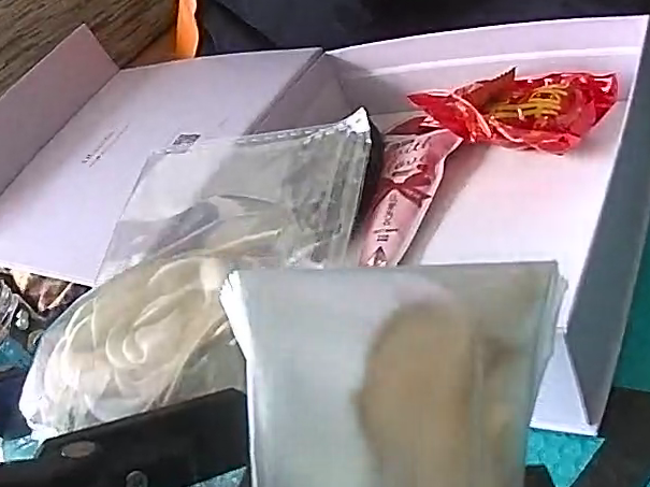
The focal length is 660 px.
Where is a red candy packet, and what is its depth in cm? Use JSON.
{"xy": [545, 112], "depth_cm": 32.6}
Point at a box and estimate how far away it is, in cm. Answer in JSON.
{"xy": [31, 189], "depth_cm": 42.8}
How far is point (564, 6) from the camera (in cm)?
35.5
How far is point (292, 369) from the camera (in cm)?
10.8
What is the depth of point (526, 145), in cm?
35.0
